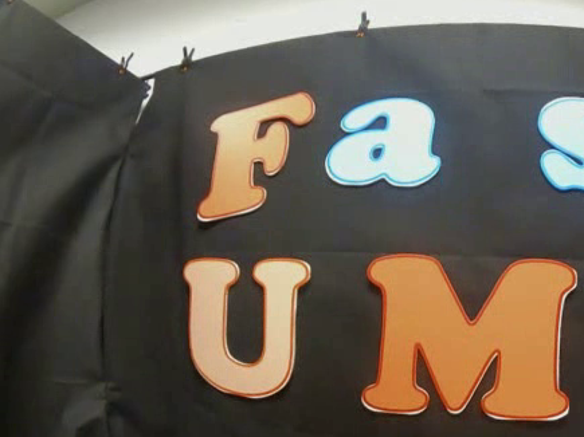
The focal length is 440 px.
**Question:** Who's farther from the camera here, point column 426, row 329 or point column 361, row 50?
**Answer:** Point column 361, row 50

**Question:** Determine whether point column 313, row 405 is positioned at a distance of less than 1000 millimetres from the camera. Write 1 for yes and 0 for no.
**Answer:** 1

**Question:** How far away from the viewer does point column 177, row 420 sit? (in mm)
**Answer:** 886 millimetres

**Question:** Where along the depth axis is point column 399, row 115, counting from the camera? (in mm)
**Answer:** 857 millimetres

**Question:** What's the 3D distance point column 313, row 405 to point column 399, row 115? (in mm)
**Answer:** 664 millimetres

